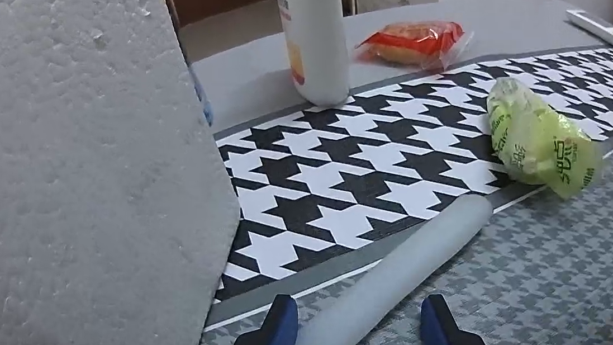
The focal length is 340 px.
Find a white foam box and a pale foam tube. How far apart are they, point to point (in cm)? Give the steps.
White foam box: pixel (74, 204), depth ≈ 6.3 cm
Pale foam tube: pixel (338, 328), depth ≈ 11.4 cm
Difference in the image plane ≈ 7.5 cm
Depth difference = 11.4 − 6.3 = 5.1 cm
Straight-line distance = √(difference in the image plane² + depth difference²) = √(7.5² + 5.1²) = 9.1 cm
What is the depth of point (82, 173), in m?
0.064
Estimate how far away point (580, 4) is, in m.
1.301
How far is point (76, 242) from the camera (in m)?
0.063
